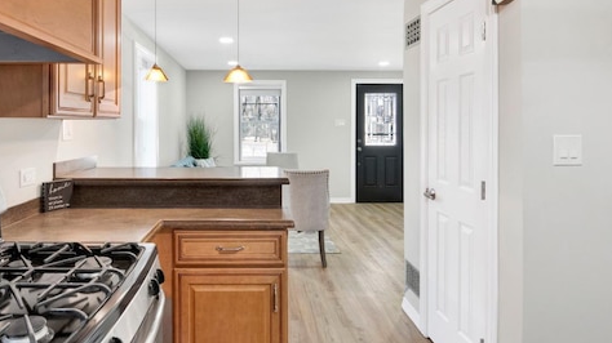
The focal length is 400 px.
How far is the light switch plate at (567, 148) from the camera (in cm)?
168.0
